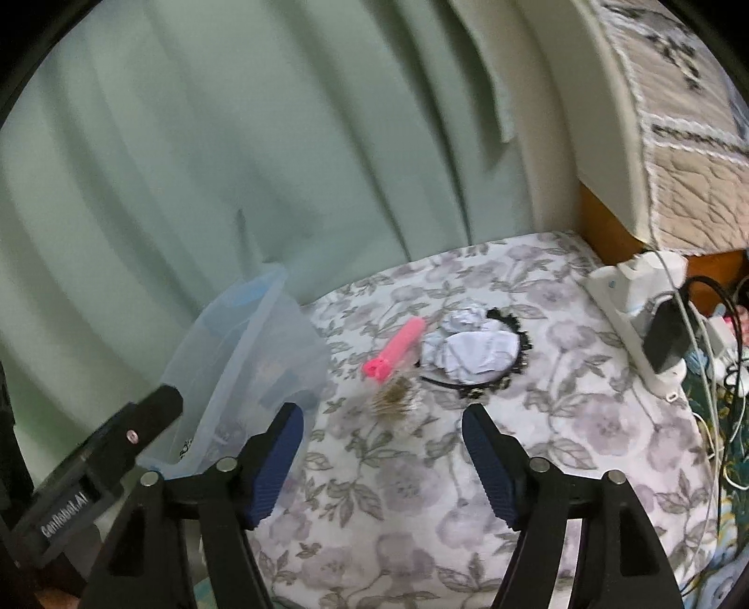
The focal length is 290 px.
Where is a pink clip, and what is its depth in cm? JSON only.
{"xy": [378, 368], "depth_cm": 36.8}
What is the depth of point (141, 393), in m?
0.386
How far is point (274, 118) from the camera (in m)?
0.329
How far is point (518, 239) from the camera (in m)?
0.458
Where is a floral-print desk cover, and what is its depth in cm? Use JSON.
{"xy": [383, 521], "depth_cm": 24.2}
